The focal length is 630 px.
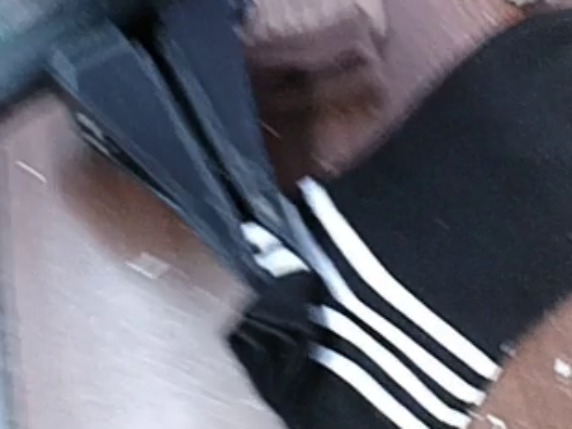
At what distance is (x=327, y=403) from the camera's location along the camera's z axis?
0.511 ft

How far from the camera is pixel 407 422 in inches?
6.05

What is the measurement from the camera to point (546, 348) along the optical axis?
16.2 cm

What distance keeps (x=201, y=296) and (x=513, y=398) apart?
9.4 cm

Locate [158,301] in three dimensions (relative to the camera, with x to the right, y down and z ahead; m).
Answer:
(-0.038, 0.027, 0.188)

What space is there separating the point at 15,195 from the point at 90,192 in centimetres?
3.1

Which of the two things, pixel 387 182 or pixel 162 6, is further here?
pixel 387 182

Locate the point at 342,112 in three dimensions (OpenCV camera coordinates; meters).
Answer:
(0.019, -0.034, 0.207)

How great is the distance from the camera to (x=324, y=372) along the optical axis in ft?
0.52

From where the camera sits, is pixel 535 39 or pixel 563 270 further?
pixel 535 39

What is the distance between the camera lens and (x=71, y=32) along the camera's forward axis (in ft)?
0.46

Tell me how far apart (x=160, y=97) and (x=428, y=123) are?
8.9 centimetres

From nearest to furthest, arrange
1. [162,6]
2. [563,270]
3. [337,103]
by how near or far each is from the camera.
1. [162,6]
2. [563,270]
3. [337,103]

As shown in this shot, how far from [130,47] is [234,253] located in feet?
0.19

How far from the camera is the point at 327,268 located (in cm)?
17.8

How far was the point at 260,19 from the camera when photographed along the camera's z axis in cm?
22.4

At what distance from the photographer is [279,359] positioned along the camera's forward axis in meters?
0.15

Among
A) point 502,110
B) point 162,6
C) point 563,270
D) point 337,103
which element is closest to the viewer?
point 162,6

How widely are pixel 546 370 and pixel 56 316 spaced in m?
0.15

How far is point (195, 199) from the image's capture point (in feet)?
0.52

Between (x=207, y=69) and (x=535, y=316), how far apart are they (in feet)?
0.36

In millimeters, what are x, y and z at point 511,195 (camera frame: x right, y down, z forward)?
(66, -5, 177)
